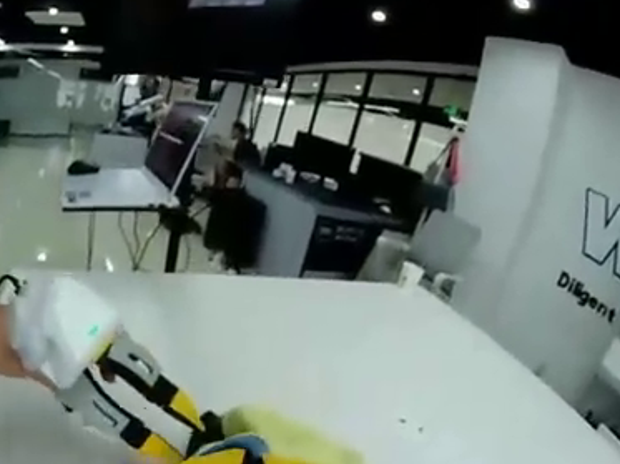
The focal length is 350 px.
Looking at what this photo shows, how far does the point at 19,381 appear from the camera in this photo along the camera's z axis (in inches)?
11.38

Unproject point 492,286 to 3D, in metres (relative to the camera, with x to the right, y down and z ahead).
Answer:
(1.393, 0.349, 2.384)

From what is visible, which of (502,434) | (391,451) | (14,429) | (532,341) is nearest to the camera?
(14,429)

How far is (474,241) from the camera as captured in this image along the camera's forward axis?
2309mm

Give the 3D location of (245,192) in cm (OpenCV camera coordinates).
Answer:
(-55.8, -35.6, 305.1)

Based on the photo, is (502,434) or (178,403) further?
(502,434)

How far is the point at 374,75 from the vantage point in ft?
14.499

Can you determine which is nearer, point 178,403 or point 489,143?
point 178,403

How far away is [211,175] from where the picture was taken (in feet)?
15.357

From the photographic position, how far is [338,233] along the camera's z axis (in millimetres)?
2488

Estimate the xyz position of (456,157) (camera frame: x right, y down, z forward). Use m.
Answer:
(1.160, -0.615, 2.577)

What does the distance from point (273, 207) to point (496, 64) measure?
7.400ft

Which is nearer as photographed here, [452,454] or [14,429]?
[14,429]

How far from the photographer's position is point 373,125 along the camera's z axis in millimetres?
4426

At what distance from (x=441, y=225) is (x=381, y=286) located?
1667 mm

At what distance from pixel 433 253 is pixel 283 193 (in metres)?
1.199

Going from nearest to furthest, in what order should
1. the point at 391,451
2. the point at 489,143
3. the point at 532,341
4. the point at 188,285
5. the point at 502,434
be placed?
the point at 391,451
the point at 502,434
the point at 188,285
the point at 532,341
the point at 489,143

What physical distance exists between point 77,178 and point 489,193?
2.569 metres

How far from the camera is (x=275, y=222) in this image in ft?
8.868

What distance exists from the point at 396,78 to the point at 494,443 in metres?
4.390

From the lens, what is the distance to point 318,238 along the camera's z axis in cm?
243.4

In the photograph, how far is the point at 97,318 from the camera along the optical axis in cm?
20.2

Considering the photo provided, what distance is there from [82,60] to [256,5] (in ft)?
20.184
